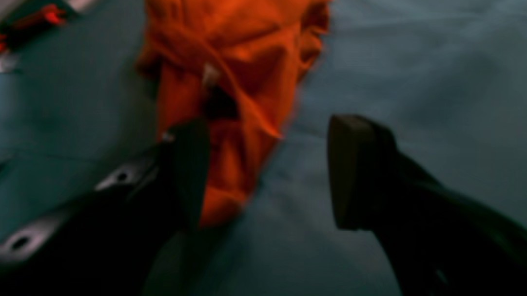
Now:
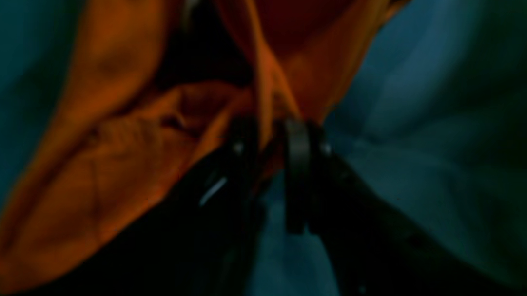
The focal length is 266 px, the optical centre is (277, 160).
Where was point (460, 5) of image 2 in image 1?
[349, 53]
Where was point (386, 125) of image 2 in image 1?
[323, 123]
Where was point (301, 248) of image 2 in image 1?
[291, 196]
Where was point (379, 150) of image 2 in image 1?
[322, 136]
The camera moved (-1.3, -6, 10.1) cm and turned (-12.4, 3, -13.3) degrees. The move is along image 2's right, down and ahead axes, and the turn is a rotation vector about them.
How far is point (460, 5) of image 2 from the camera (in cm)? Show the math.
Same point in image 1: (349, 53)
Lens distortion: small
Corrected for the turn = (349, 53) rotated by (12.4, -3, 13.3) degrees = (373, 2)
Parallax in x = 373 − 460 = -87 px
Pixels from centre = 373 − 277 = 96 px
Depth = (focal length × move right − pixels from centre × move ahead) ÷ parallax = (266 × (-1.3) − 96 × 10.1) ÷ (-87) = (-345.8 − 969.6) ÷ (-87) = -1315.4 ÷ (-87) = 15.1 cm
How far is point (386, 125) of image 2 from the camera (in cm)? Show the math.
Same point in image 1: (323, 123)
Lens distortion: small
Corrected for the turn = (323, 123) rotated by (12.4, -3, 13.3) degrees = (325, 73)
Parallax in x = 325 − 386 = -61 px
Pixels from centre = 325 − 277 = 48 px
Depth = (focal length × move right − pixels from centre × move ahead) ÷ parallax = (266 × (-1.3) − 48 × 10.1) ÷ (-61) = (-345.8 − 484.8) ÷ (-61) = -830.6 ÷ (-61) = 13.6 cm
